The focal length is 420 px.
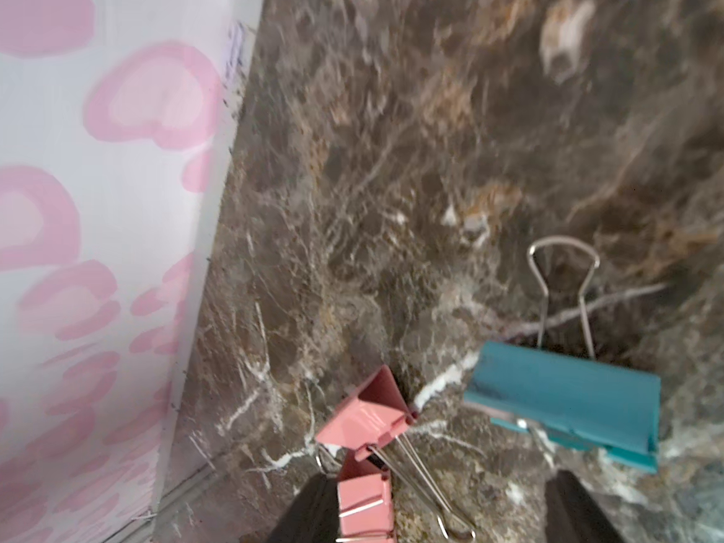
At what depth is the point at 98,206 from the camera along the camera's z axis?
244mm

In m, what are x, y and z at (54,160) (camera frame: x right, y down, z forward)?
(-0.133, -0.046, 0.211)

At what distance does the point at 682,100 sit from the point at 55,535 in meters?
0.742

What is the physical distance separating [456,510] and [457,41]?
6.77 inches

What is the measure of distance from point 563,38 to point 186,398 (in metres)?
0.375

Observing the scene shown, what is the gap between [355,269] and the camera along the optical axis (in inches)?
6.82

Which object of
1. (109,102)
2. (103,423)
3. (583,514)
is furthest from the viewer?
(103,423)

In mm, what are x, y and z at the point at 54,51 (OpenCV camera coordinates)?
(-112, -77, 177)

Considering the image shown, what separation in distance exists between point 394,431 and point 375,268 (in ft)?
0.214

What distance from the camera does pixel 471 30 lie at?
10.7 centimetres

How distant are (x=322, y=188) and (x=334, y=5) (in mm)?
61

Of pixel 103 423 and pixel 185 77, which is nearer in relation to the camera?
pixel 185 77

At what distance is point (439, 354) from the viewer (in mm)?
156

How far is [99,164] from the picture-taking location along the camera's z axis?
225mm

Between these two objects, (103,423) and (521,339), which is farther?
(103,423)

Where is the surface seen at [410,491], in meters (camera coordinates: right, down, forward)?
(0.025, 0.097, 0.200)

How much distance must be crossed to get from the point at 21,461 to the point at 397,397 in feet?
1.225

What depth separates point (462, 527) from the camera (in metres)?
0.182

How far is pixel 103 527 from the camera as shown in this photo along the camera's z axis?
0.690 m

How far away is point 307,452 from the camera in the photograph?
10.25 inches

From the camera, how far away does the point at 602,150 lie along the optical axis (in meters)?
0.093

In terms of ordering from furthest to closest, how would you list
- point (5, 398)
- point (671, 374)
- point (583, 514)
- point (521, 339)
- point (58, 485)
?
point (58, 485)
point (5, 398)
point (521, 339)
point (671, 374)
point (583, 514)

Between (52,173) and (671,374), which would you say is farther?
(52,173)
